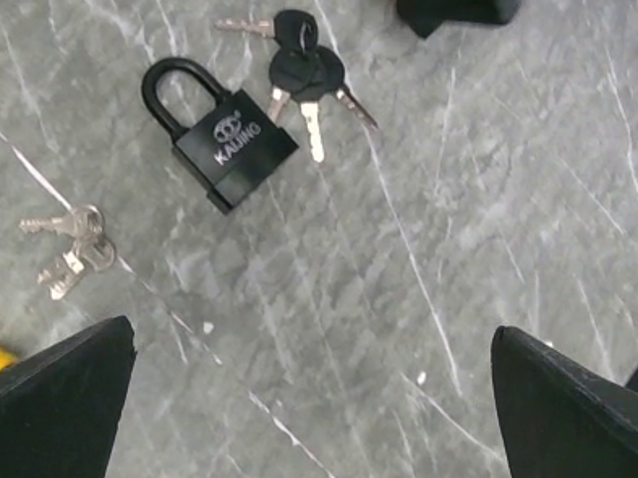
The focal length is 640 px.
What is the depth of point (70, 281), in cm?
33.2
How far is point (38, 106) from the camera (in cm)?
33.3
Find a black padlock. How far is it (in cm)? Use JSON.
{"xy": [232, 148], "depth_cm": 34.6}
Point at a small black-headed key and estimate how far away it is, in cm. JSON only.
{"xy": [293, 29], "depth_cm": 38.4}
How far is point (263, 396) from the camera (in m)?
0.368
